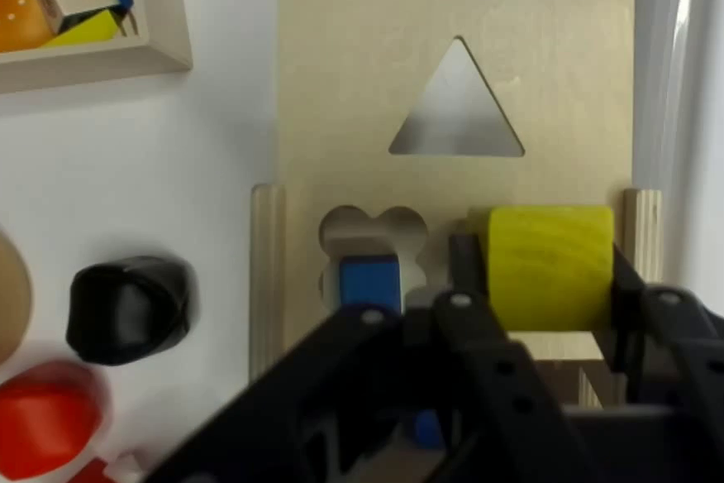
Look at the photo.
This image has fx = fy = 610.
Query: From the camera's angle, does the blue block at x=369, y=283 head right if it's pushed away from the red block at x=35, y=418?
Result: yes
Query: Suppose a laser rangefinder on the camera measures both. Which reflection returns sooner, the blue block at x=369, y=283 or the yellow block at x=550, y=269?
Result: the yellow block
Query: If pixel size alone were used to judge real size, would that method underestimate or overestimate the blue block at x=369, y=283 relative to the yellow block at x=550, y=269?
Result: underestimate
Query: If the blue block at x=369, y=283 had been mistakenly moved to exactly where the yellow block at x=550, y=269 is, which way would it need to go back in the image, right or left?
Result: left
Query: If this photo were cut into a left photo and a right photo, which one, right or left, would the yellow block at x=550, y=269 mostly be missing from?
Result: left
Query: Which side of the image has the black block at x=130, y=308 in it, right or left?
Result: left
